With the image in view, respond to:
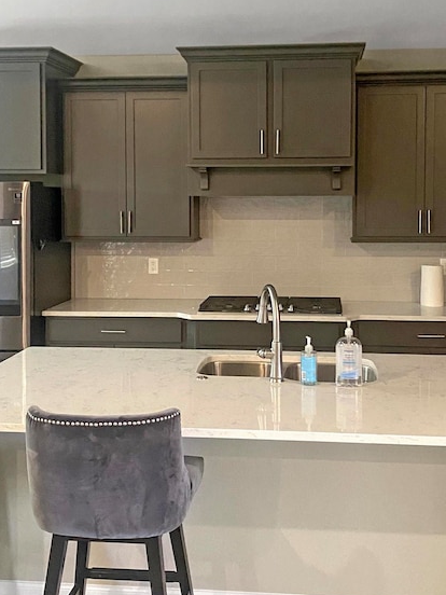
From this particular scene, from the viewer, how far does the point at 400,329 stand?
428 cm

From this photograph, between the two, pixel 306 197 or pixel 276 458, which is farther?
pixel 306 197

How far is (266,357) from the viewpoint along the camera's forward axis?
9.58 feet

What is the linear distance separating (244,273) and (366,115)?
1227 mm

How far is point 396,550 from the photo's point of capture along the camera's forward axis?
2676mm

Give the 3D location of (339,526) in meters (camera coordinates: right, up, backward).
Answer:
(0.40, -0.77, -2.68)

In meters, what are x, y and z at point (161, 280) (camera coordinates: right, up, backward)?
(-0.39, 0.11, -5.02)

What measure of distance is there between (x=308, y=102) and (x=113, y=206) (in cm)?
130

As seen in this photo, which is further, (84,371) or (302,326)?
(302,326)

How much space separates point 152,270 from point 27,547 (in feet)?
7.95

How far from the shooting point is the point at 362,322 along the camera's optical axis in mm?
4300

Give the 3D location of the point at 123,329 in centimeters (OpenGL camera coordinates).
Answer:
(-56, -18, -452)

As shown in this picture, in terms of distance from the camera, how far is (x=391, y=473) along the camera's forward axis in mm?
2638

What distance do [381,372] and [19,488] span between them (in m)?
1.34

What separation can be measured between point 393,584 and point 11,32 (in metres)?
3.96

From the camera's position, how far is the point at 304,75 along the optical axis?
14.2 feet

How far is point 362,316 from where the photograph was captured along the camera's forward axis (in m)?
4.27

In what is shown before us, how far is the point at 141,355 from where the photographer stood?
3202 mm

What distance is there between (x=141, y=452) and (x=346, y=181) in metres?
2.76

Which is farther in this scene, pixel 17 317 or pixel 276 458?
pixel 17 317

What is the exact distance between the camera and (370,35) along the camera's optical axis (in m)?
4.63
